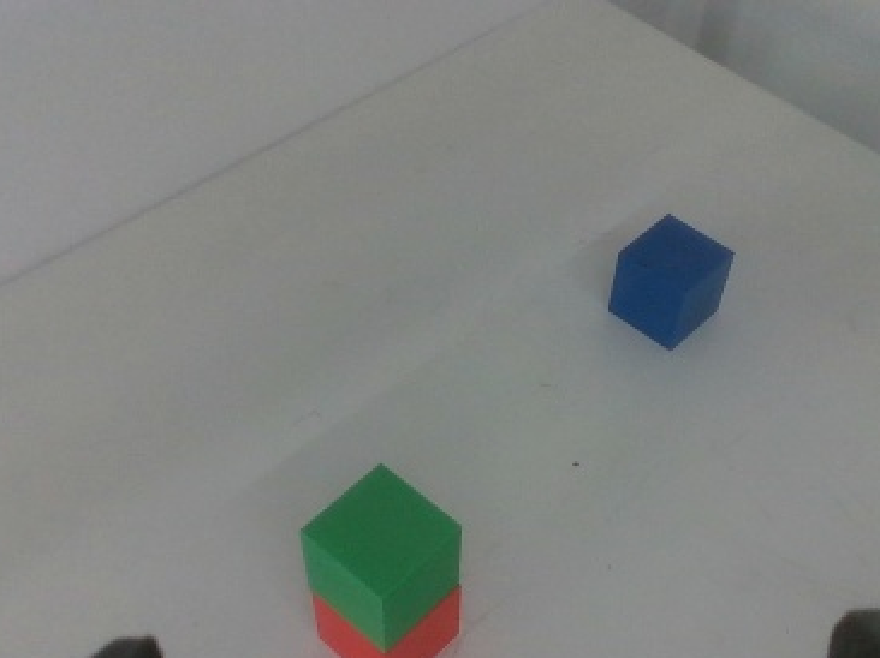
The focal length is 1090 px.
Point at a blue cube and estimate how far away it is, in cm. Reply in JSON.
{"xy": [674, 262], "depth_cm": 64.9}
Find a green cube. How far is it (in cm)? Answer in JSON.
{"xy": [381, 541], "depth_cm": 46.2}
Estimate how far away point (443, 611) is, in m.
0.51
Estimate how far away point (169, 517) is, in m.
0.61
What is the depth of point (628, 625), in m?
0.56
